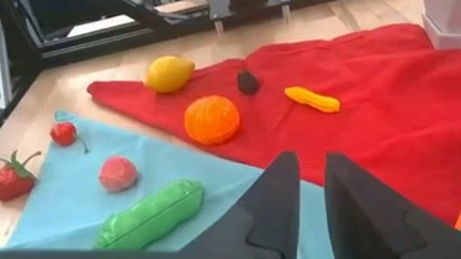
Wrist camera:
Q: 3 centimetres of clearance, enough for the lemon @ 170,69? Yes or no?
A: no
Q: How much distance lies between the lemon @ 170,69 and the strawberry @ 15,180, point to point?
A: 19.4 centimetres
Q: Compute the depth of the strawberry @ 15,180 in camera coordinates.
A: 37.2 centimetres
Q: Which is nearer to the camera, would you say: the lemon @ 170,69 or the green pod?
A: the green pod
